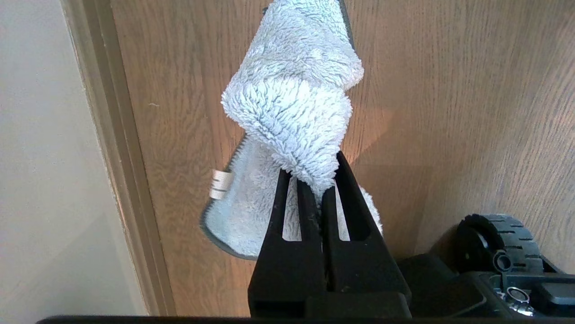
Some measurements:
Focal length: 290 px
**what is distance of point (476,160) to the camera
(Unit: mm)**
481 mm

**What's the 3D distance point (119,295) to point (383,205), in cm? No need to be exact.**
47 cm

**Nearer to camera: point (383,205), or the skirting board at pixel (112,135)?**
the skirting board at pixel (112,135)

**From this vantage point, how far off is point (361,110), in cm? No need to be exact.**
45 cm

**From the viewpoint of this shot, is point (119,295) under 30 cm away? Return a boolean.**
false

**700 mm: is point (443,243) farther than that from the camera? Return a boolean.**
false

